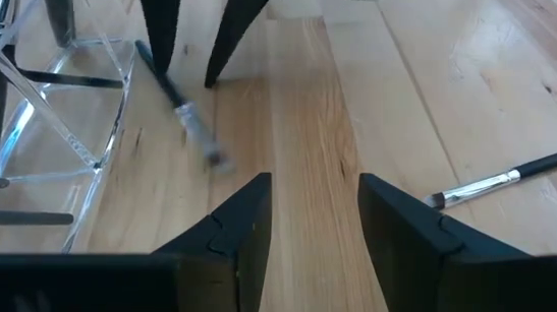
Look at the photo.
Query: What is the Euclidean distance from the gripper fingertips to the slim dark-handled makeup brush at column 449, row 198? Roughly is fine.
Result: ~3 in
